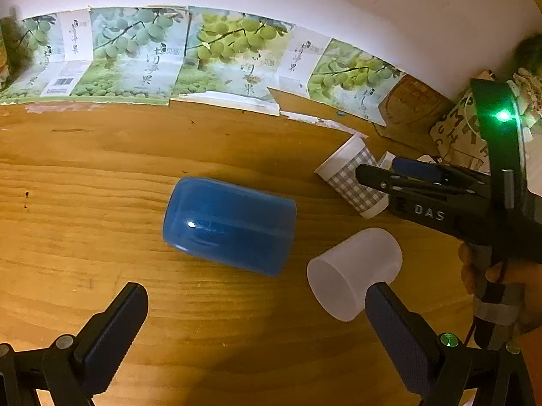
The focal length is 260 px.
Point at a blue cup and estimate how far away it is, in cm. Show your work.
Location: (228, 224)
Edges: (166, 208), (292, 240)
Size in pixels = √((292 − 166)² + (240 − 208)²) = 130 px
Real size ≈ 10.1 cm
Depth = focal length × real size ÷ size in pixels = 260 × 10.1 ÷ 130 = 20.2 cm
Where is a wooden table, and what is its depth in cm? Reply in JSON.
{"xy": [39, 249], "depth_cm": 19.1}
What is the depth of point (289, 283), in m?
0.247
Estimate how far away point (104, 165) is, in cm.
25.1
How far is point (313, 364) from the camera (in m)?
0.214
